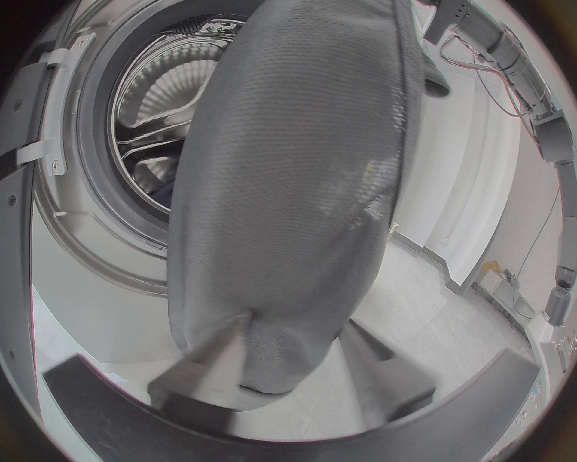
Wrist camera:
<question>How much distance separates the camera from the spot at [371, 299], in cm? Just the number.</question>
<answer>67.4</answer>
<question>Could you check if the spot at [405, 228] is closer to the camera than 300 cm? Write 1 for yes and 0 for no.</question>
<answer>1</answer>
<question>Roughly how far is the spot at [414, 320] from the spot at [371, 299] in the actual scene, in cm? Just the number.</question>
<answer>28.3</answer>
